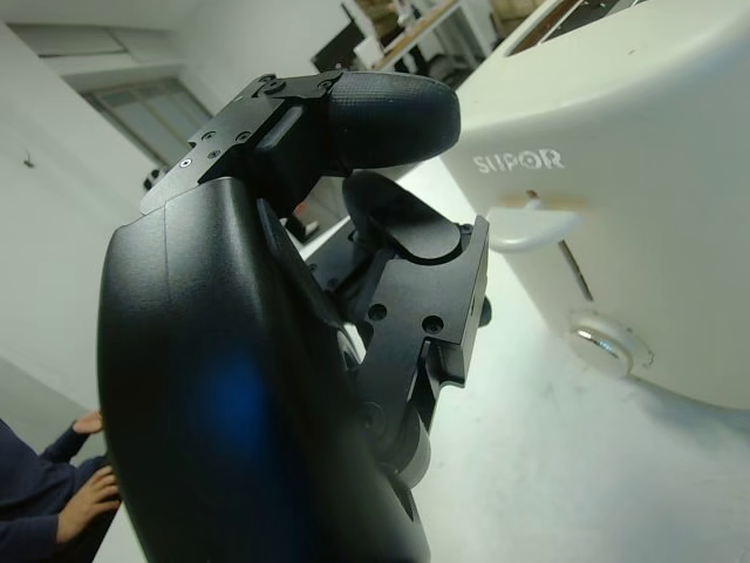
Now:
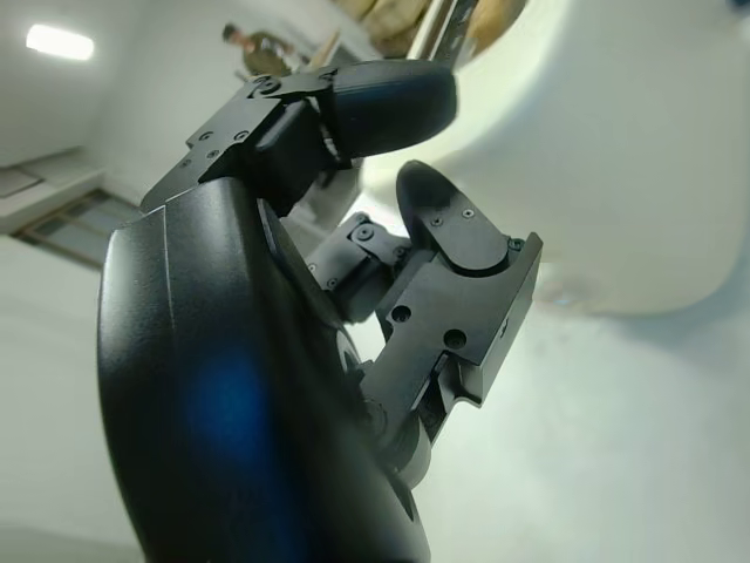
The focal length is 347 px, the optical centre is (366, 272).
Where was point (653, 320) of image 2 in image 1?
[698, 407]
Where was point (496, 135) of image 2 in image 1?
[635, 100]
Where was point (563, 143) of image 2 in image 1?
[717, 144]
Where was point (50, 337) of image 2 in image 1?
[88, 200]
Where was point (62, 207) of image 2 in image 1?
[137, 83]
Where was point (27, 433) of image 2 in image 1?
[40, 278]
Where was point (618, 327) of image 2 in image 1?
[652, 399]
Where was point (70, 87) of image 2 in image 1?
out of view
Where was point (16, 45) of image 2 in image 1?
out of view
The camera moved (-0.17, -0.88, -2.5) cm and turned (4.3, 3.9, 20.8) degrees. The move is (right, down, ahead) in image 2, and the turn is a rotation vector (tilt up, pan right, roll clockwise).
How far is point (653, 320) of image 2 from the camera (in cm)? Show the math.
In image 1: (698, 407)
Lens distortion: too large to triangulate
Depth by eye ≈ 18.1 cm
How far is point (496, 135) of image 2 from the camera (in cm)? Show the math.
In image 1: (635, 100)
Lens distortion: small
With the camera's turn undone = (635, 100) rotated by (-4.3, -3.9, -20.8) degrees = (523, 65)
Disparity in y = 65 - 135 = -70 px
Pixels from centre = 65 - 272 = -207 px
Depth = (focal length × move down - pixels from centre × move ahead) / disparity = (347 × (-0.88) - (-207) × (-2.5)) / (-70) = (-305.36 - 517.5) / (-70) = -822.86 / (-70) = 11.8 cm
